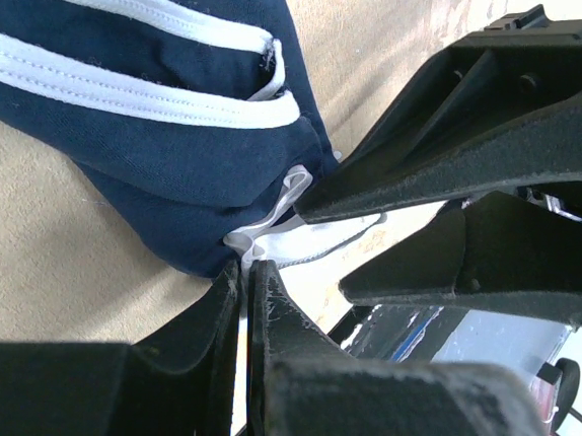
[request] How far are the pincers' tips from the navy cloth @ (187, 177)? Give it in meters.
[reply] About 0.044 m
